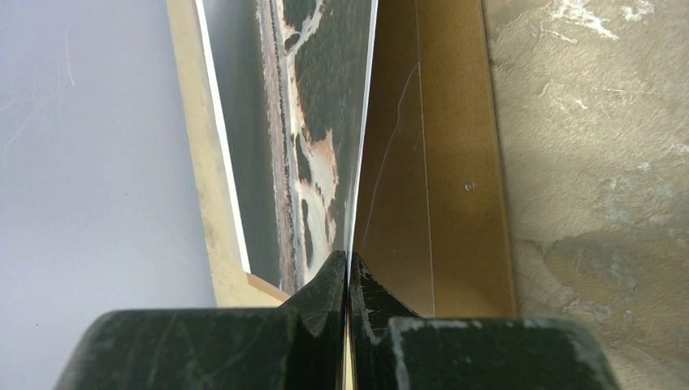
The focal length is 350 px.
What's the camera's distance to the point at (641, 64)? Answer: 9.2 centimeters
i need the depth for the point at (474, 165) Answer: 13.5 centimeters
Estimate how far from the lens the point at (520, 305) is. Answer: 13.5 centimeters
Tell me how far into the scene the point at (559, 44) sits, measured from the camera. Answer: 10.6 centimeters
